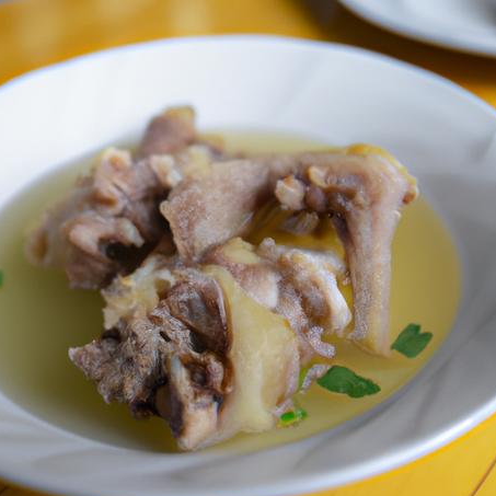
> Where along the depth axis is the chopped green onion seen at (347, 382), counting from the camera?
approx. 30.9cm
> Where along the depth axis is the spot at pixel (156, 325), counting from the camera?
approx. 29.2cm
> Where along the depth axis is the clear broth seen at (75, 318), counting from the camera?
approx. 35.2cm
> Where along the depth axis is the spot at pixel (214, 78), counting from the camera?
approx. 43.8cm
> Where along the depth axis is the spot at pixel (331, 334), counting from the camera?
approx. 31.6cm
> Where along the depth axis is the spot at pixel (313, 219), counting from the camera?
approx. 34.7cm
